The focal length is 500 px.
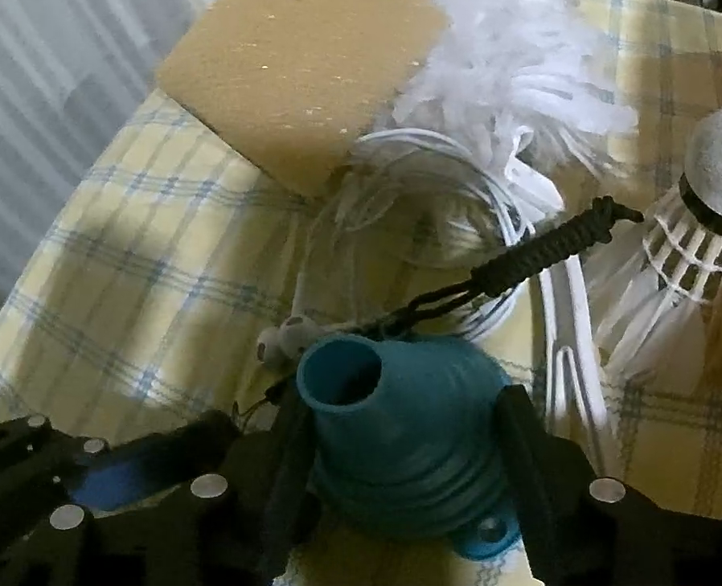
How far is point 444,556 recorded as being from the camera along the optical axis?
12.9 cm

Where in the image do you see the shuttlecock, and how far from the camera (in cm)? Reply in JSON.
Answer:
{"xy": [700, 223], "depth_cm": 9.6}

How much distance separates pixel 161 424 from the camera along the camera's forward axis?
0.177m

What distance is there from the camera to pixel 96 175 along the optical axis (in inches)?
10.96

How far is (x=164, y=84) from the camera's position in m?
0.121

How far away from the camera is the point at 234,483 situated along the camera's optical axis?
8.5 cm

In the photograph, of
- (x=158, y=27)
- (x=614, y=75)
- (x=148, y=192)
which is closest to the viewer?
(x=614, y=75)

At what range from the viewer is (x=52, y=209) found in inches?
18.15

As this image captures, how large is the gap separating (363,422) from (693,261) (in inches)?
3.49

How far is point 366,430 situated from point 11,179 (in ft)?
1.612

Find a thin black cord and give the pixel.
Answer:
[531,255]

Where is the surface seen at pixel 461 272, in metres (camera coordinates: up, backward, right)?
(0.007, -0.173, 0.035)

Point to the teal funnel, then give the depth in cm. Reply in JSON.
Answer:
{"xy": [399, 456], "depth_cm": 10.9}

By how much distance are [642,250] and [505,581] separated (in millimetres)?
101

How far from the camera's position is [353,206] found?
163 mm

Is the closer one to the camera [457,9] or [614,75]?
[457,9]

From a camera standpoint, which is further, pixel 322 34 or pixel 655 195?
pixel 655 195

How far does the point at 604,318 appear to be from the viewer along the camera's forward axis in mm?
138

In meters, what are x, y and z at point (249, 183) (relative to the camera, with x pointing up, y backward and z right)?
(0.051, -0.227, -0.053)

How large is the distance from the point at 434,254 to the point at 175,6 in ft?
1.142
